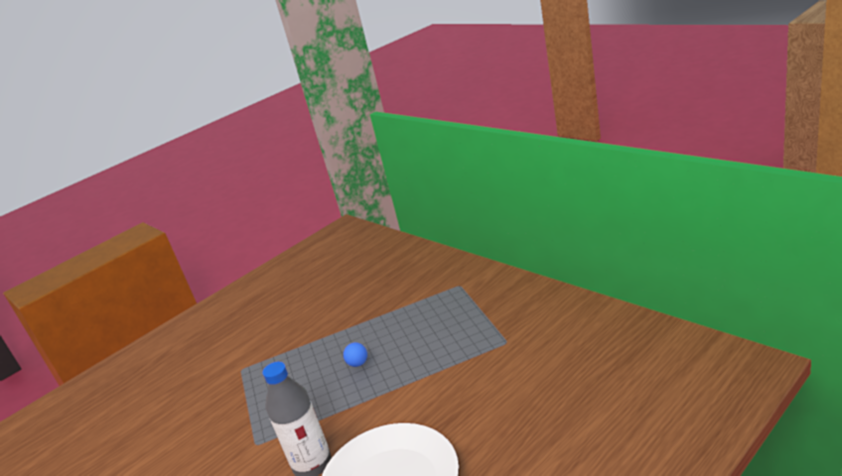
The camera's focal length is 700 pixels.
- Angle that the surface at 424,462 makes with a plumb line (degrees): 89
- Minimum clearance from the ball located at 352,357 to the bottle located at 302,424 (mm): 164
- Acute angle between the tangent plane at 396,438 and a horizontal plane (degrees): 28
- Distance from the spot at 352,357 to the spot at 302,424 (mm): 224
